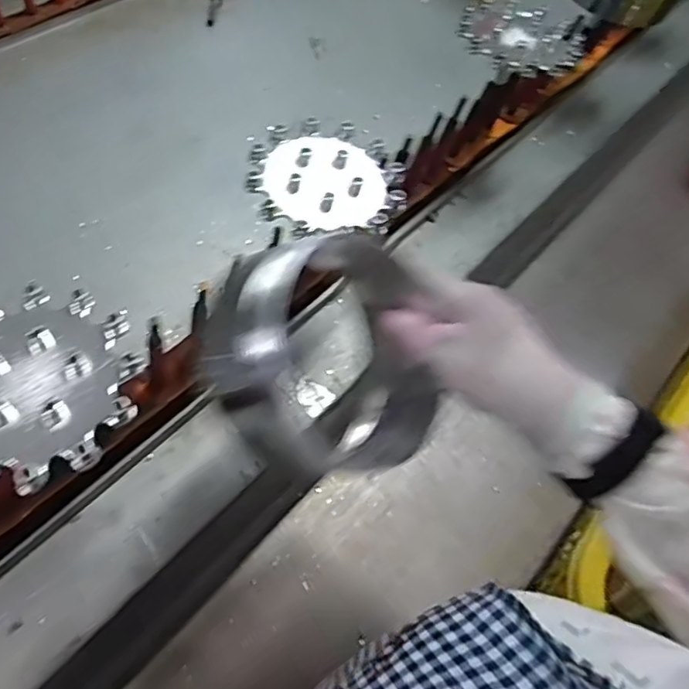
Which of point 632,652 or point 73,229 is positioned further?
point 73,229

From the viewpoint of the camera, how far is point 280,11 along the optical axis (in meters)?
0.932

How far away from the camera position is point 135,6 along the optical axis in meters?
0.909

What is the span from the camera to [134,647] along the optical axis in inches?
26.68

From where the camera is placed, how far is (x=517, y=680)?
28.2 centimetres

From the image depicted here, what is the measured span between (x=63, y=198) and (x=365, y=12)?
0.622 meters

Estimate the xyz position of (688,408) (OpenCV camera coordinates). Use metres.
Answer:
(0.419, 0.068, 0.840)

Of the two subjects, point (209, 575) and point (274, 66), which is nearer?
point (209, 575)

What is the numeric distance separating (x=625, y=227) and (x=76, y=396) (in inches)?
39.78

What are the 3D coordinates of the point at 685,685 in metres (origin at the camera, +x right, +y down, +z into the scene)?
(0.122, 0.122, 0.269)

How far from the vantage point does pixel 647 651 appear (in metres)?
0.290

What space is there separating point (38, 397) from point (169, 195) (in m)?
0.397

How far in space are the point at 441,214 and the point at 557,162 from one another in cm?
20.1

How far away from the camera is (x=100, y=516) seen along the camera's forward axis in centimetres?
55.9

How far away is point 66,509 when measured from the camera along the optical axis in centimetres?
54.8

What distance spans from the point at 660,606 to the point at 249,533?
455 millimetres

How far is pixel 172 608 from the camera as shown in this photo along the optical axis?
70.4cm

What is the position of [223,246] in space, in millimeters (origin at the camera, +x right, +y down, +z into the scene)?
(-151, -122, 708)

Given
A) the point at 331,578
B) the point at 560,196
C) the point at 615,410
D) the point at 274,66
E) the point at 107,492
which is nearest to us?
the point at 615,410

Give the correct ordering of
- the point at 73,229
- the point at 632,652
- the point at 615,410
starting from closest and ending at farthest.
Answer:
the point at 632,652 < the point at 615,410 < the point at 73,229

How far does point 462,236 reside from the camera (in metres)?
0.788

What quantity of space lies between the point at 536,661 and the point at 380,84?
829 millimetres

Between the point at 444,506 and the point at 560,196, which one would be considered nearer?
the point at 444,506
